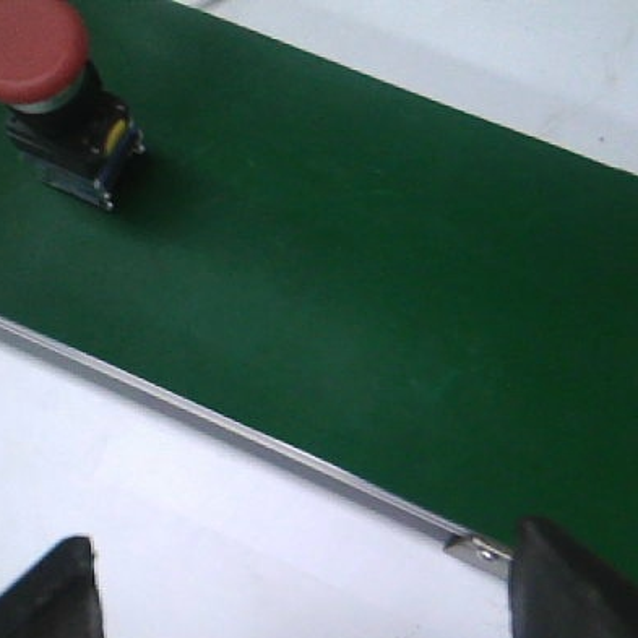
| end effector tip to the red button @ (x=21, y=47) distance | 20.0 centimetres |
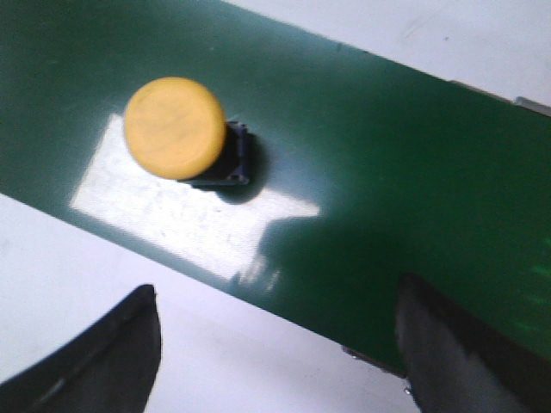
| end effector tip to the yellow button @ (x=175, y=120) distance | 6.8 centimetres |
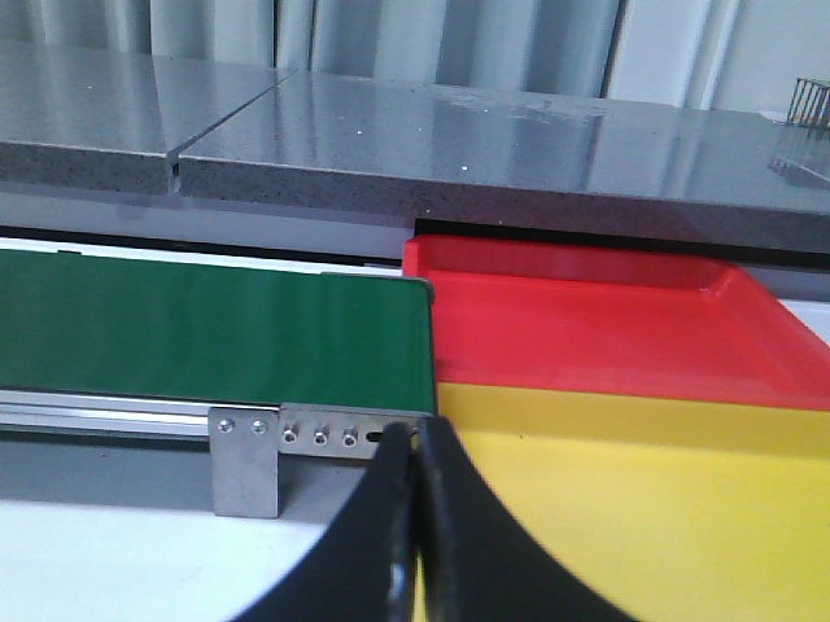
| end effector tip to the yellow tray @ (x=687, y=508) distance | 30.2 centimetres |
